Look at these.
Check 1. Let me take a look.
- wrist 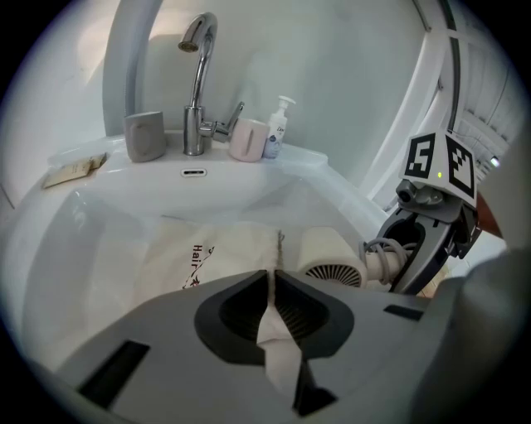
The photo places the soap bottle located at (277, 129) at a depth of 0.285 m.
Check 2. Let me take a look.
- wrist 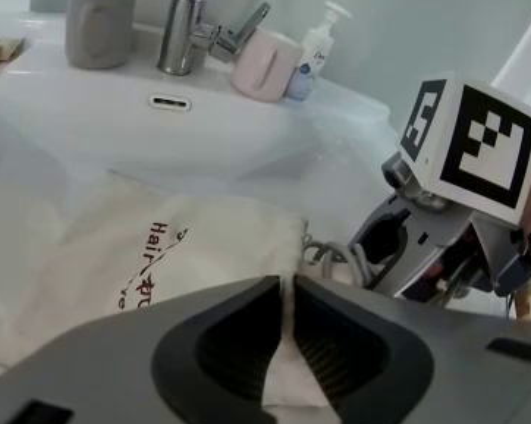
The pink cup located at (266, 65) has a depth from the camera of 0.245 m.
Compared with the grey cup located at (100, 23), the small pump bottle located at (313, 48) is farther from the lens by 0.120 m.
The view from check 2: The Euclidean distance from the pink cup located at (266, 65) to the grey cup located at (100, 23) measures 0.204 m.
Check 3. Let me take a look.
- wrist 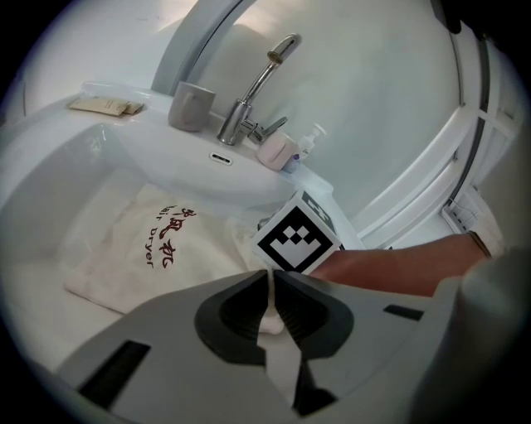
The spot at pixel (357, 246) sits 0.381 m from the camera.
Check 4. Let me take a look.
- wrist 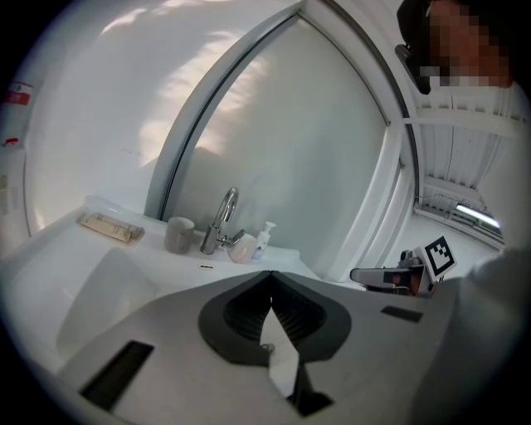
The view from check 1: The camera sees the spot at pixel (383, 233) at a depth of 0.153 m.
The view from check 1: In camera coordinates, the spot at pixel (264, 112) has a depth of 0.404 m.
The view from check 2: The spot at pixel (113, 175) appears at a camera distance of 0.282 m.
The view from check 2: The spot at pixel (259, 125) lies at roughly 0.317 m from the camera.
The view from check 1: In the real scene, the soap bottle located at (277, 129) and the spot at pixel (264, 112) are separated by 0.205 m, point to point.
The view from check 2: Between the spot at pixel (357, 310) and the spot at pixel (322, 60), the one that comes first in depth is the spot at pixel (357, 310).
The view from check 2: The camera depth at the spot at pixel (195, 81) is 0.264 m.
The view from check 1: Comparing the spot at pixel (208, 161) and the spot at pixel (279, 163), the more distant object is the spot at pixel (279, 163).
